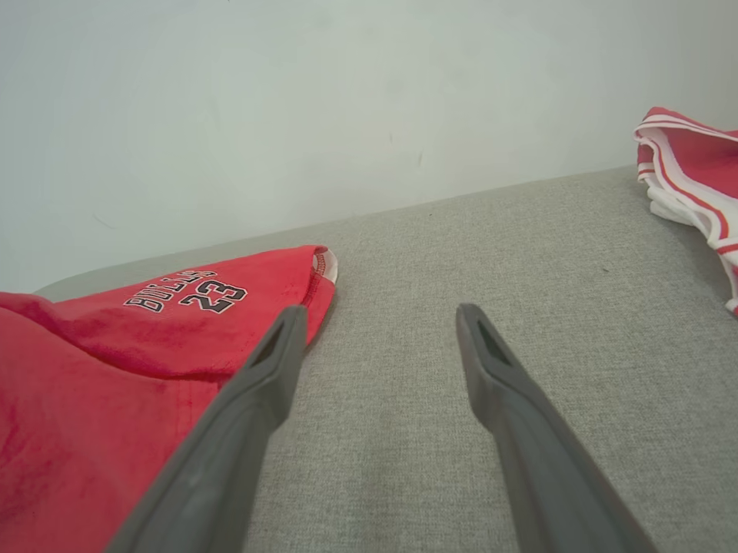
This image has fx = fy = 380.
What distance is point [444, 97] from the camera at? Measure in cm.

I'd estimate 45.1 centimetres.

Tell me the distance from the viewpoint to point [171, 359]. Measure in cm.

It's roughly 19.6 centimetres from the lens.

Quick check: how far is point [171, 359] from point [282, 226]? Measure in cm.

That's roughly 42.3 centimetres.

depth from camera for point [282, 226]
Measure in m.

Depth: 0.600 metres.

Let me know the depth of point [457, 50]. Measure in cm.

Somewhere near 42.1 centimetres.

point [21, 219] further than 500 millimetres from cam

yes

